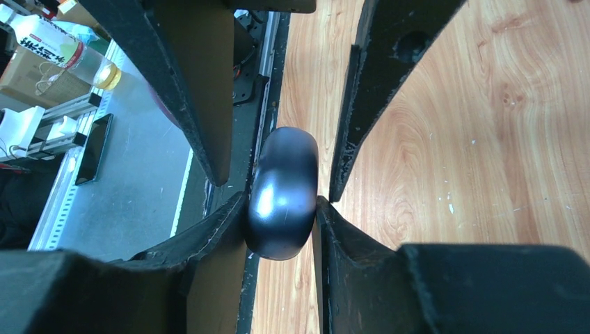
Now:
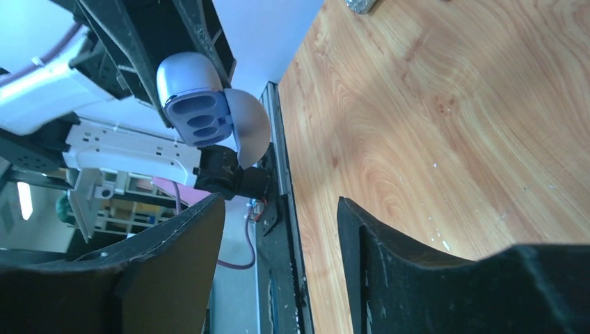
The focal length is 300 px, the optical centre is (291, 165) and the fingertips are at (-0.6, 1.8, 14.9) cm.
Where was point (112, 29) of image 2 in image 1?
out of view
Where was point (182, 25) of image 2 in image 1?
out of view
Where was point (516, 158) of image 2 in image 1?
[552, 174]
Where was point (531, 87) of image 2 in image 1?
out of view
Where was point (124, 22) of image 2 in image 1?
out of view
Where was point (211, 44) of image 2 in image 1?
out of view
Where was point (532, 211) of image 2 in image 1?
[542, 217]
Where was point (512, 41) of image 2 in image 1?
out of view
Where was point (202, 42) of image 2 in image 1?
out of view
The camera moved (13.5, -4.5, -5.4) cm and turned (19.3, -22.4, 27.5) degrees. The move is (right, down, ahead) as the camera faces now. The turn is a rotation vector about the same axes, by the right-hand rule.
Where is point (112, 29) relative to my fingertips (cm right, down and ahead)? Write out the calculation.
Same point in image 1: out of view, so can't triangulate
Estimated depth: about 15.5 cm
Right of the camera: about -9.4 cm
Down from the camera: about -7.1 cm
From the fingertips = (right, down, depth) - fingertips = (-9.4, -7.1, 15.5) - (-0.6, 1.8, 14.9) = (-8.8, -8.9, 0.6) cm
Would closing now pinch that exact spot? no
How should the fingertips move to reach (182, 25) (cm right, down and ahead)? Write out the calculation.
Same point in image 1: out of view, so can't triangulate
Estimated depth: about 15.9 cm
Right of the camera = (x - centre x) * depth / focal length = (182 - 291) * 15.9 / 300 = -5.8 cm
Down from the camera = (y - centre y) * depth / focal length = (25 - 165) * 15.9 / 300 = -7.4 cm
From the fingertips = (right, down, depth) - fingertips = (-5.8, -7.4, 15.9) - (-0.6, 1.8, 14.9) = (-5.2, -9.2, 1.0) cm
Would closing now pinch that exact spot? no
